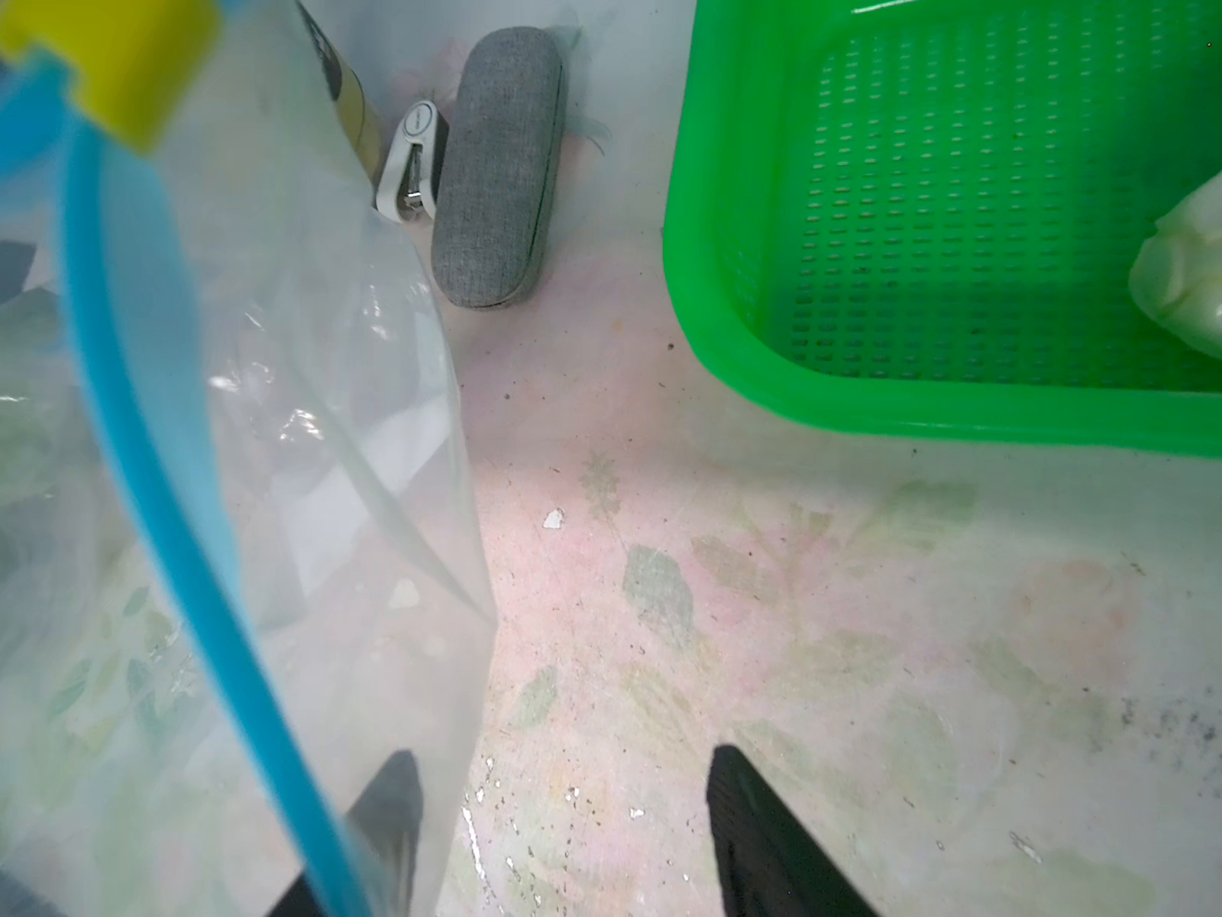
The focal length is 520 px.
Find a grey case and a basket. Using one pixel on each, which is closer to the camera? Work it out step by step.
Grey case: at (501, 160), depth ≈ 28.8 cm
Basket: at (934, 160), depth ≈ 24.4 cm
Compare the depths: 24.4 < 28.8
Closer: basket
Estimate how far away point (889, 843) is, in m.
0.209
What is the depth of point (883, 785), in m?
0.213
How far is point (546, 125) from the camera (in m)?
0.294
